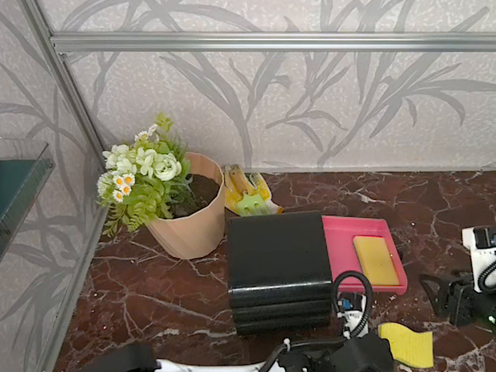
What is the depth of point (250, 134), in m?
1.19
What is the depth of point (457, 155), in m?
1.24
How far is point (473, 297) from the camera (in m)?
0.63
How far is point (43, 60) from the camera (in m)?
0.97
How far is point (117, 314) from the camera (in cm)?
96.2
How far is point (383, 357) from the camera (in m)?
0.59
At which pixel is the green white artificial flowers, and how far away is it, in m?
(141, 178), 0.813 m
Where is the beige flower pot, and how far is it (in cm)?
(191, 233), 94.3 cm
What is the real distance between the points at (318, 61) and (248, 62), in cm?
16.1
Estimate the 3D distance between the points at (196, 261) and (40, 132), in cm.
44.1
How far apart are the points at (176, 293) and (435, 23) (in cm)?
81.9
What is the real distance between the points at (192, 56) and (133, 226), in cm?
44.8
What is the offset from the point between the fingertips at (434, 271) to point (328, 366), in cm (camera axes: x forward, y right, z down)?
-11.5, -18.0, 11.4
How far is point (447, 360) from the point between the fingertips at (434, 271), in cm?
27.6
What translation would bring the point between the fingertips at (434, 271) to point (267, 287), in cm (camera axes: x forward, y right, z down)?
7.1, -27.7, 3.7
